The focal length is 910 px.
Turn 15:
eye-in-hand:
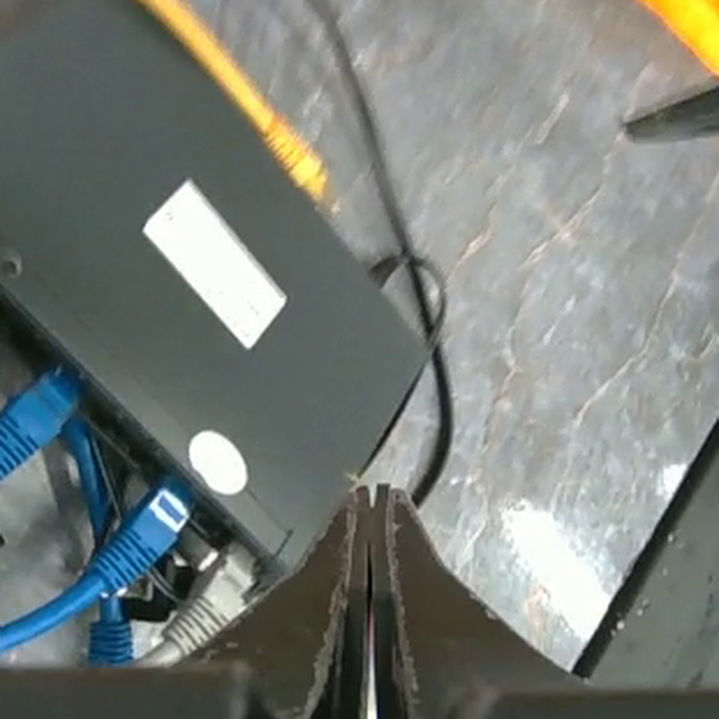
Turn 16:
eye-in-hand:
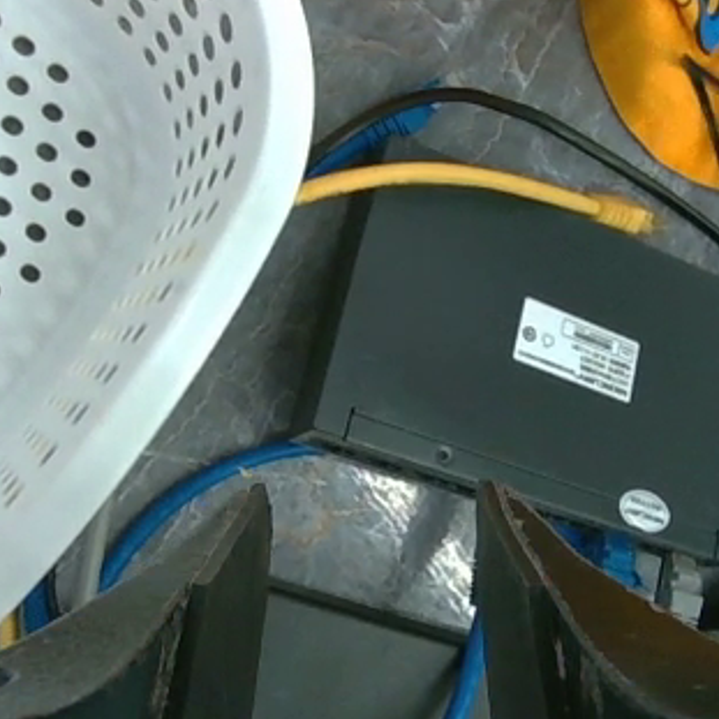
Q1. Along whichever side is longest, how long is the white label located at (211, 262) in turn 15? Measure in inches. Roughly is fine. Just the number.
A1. 2

